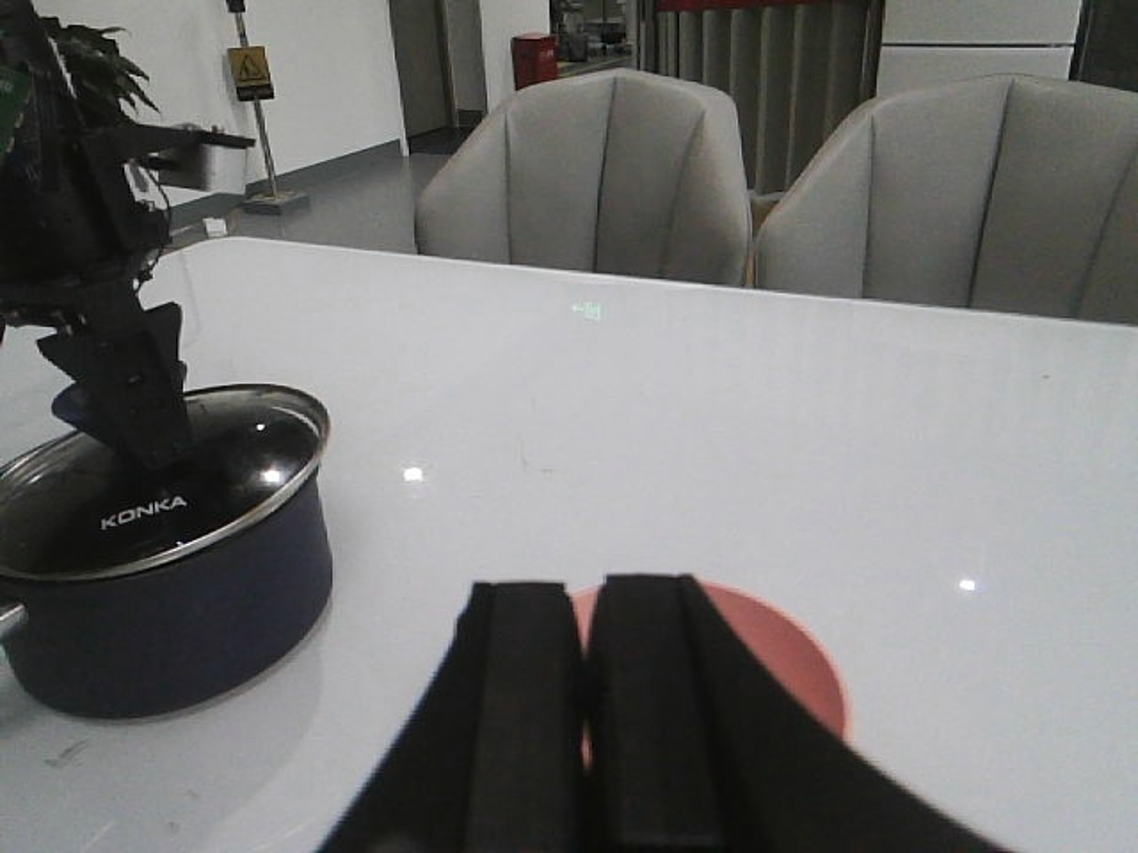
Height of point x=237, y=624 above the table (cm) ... 4.1
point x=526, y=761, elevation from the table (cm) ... 24.7
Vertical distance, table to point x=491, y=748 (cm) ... 24.7
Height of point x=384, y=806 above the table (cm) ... 25.1
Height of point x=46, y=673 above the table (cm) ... 2.6
